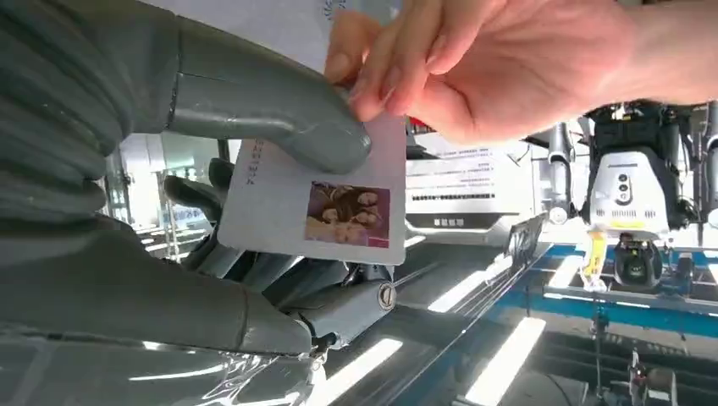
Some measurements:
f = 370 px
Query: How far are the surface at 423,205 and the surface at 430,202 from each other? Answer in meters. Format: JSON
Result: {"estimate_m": 0.19}
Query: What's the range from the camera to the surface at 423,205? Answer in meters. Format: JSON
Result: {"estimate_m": 8.41}
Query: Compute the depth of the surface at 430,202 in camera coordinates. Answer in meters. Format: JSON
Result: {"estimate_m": 8.28}
